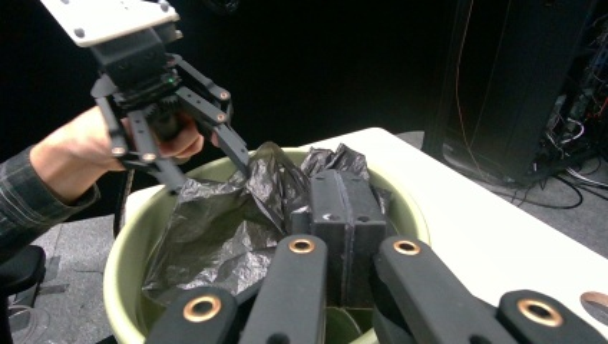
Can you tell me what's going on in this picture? A person's hand is working a hand-held gripper at a black plastic liner in a light green bin, with another gripper's dark fingers in the foreground.
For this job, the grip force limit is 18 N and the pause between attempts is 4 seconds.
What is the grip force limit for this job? The grip force limit is 18 N.
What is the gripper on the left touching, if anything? Its fingertips are at the edge of a thin black plastic bag.
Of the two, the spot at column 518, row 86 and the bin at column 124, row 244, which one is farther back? the spot at column 518, row 86
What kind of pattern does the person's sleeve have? The sleeve has a dark plaid pattern.
